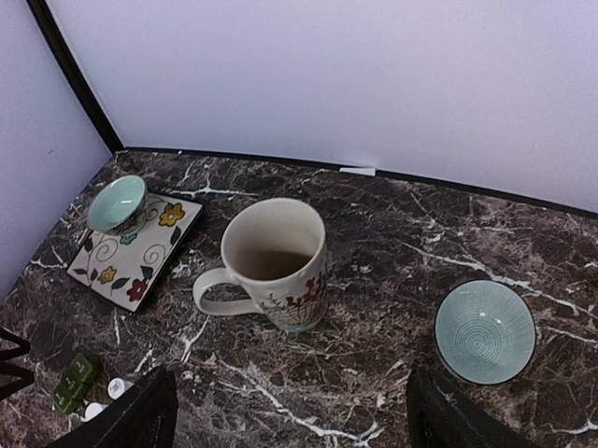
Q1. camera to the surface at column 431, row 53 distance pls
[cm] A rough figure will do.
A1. 34 cm

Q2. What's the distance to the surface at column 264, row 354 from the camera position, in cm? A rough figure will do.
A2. 35 cm

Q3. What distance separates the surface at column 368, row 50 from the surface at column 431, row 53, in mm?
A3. 83 mm

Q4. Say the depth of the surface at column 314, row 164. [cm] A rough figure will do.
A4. 55 cm

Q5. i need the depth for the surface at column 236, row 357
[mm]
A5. 351 mm

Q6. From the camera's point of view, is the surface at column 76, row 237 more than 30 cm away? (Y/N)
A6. Y

